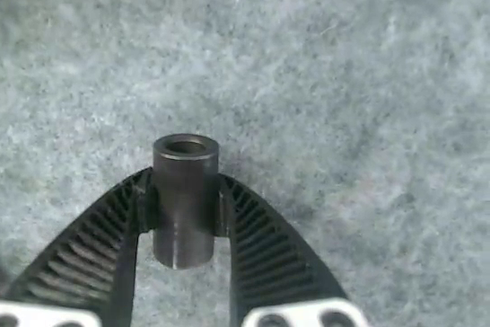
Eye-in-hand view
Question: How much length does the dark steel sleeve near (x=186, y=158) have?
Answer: 1.5 inches

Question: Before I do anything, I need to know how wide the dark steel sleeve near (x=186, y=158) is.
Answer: 0.6 inches

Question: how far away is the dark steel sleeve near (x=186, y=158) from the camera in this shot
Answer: 4.3 inches

